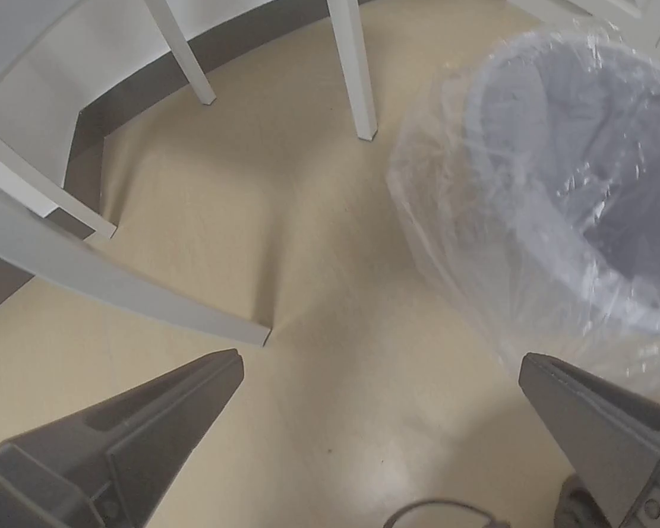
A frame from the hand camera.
**Find the distance between the spot at (496, 402) and the camera. I need it in cm. Number only.**
29.9

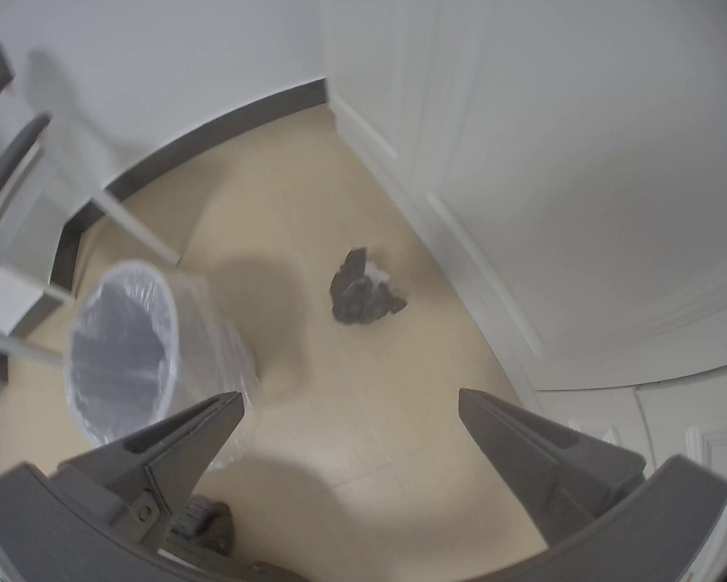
**Find the distance between the spot at (482, 174) and the camera. I need it in cm. Number only.**
24.1

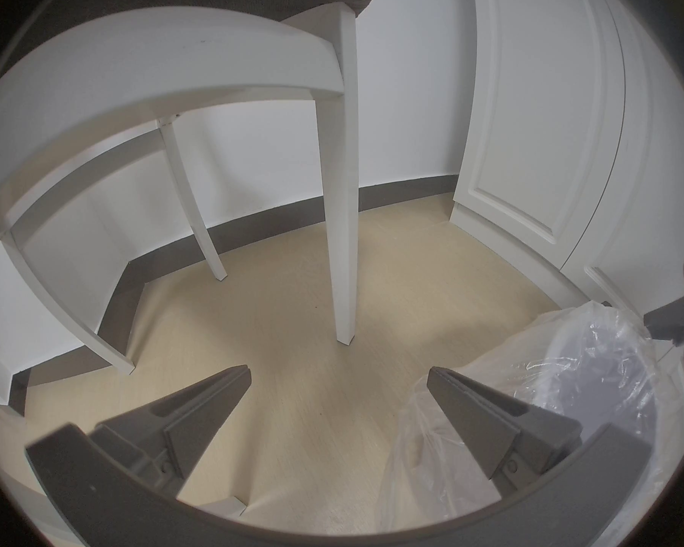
**Find the distance between the spot at (509, 224) and the camera. I need it in cm. Number only.**
44.3

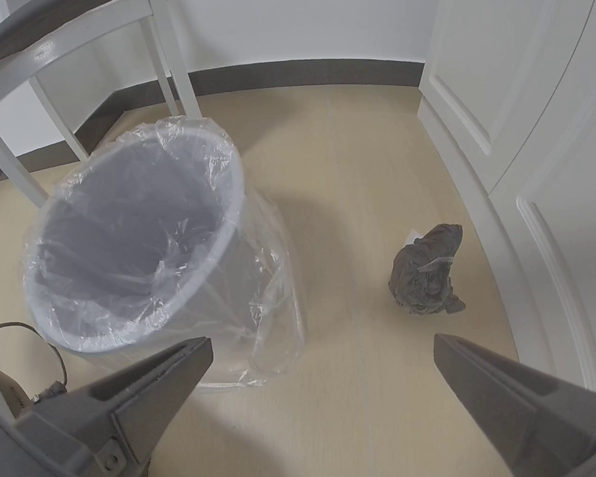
**Find the distance between the spot at (302, 240) and the camera. I need it in cm. Number only.**
43.5

